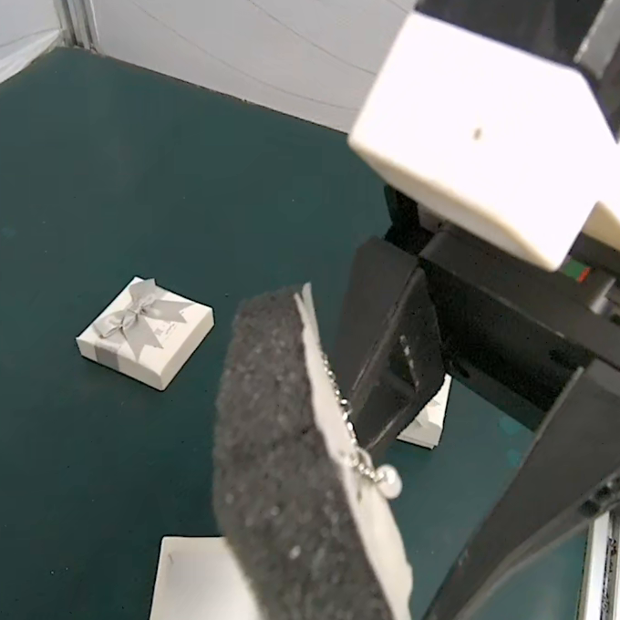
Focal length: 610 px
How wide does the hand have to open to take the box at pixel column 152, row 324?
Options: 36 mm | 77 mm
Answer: 77 mm
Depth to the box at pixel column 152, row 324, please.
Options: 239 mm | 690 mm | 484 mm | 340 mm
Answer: 484 mm
